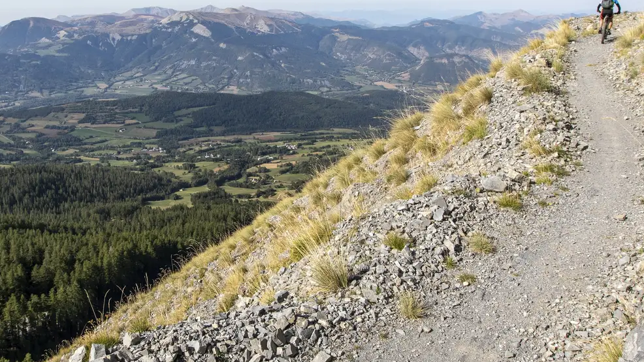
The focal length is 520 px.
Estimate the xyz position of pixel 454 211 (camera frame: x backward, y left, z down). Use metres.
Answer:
(-11.65, -2.74, 0.57)

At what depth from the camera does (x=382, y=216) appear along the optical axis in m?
12.0

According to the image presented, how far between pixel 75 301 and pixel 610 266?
75013 mm

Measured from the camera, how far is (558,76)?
21221mm

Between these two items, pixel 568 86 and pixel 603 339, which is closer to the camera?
pixel 603 339

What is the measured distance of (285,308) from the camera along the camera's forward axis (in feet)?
29.2

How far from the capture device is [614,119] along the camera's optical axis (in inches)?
638

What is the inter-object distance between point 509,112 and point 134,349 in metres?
14.0

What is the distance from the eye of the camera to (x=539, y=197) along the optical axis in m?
12.3

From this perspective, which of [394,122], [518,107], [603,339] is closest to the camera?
[603,339]

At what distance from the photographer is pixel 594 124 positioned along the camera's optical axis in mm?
15959

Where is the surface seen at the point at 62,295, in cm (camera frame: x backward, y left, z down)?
(-7189, 3697, 1599)

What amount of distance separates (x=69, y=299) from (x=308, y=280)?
7185 centimetres

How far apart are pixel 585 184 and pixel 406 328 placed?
6.53 metres

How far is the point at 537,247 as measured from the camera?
33.9ft

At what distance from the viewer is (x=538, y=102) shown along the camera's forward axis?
698 inches

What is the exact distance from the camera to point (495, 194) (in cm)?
1244

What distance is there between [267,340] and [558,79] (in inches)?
684

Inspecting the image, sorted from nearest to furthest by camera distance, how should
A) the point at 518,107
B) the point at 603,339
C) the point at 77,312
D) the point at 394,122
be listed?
1. the point at 603,339
2. the point at 518,107
3. the point at 394,122
4. the point at 77,312

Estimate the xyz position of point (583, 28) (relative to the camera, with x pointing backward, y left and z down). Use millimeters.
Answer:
(-31815, -15183, -9180)

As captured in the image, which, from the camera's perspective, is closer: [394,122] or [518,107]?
[518,107]

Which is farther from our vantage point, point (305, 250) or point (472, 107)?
point (472, 107)

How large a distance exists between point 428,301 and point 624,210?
4.67 meters
